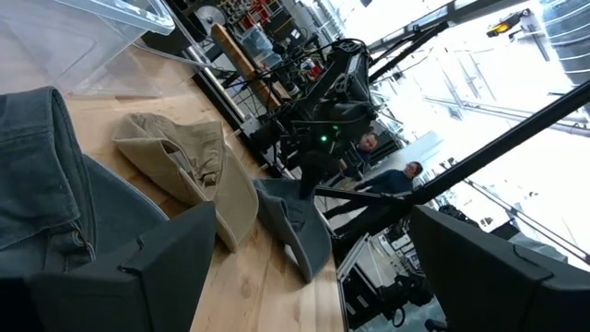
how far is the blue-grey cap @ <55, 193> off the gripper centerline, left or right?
176 millimeters left
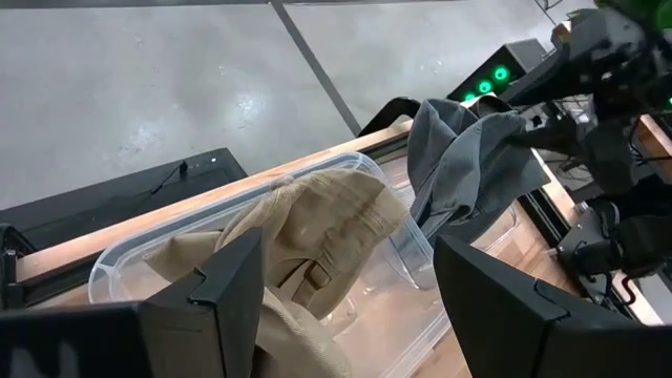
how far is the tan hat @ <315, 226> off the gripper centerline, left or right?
30 millimeters left
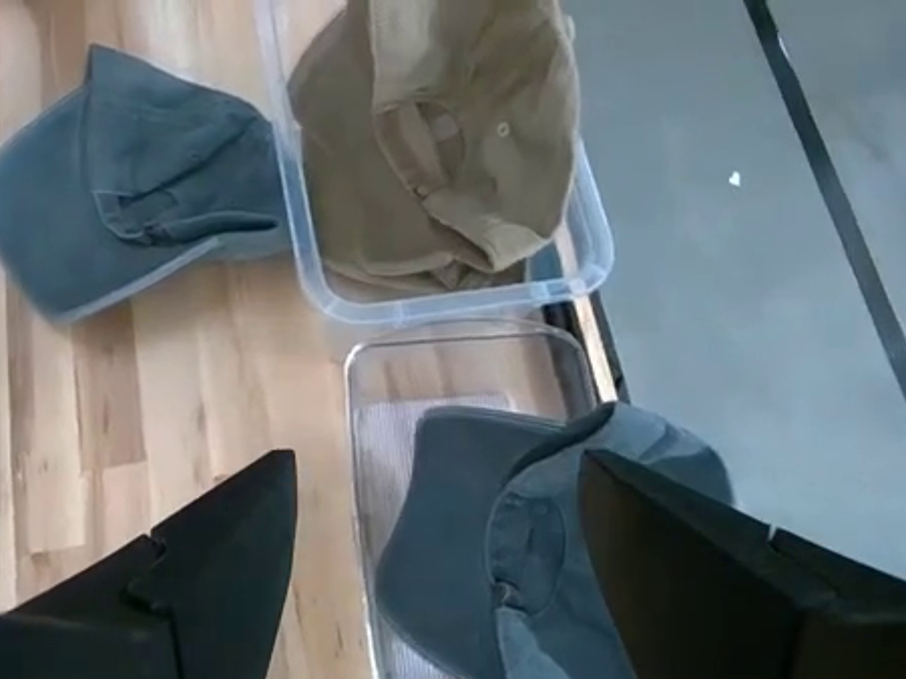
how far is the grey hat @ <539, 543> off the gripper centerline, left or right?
86 millimeters right
